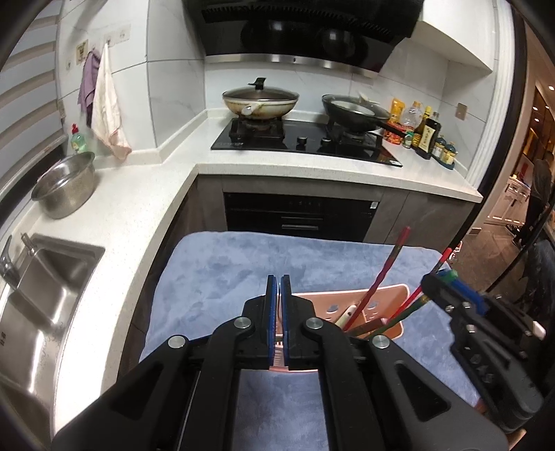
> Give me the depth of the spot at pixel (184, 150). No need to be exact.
about 0.71 m
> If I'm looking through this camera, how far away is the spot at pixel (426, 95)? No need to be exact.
about 0.91 m
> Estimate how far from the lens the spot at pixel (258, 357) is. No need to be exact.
about 0.07 m
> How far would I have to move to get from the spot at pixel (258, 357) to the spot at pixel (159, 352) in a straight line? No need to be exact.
about 0.04 m
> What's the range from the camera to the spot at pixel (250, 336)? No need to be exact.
about 0.08 m
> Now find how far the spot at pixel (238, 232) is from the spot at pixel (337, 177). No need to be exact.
about 0.39 m
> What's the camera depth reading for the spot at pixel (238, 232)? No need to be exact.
about 0.49 m
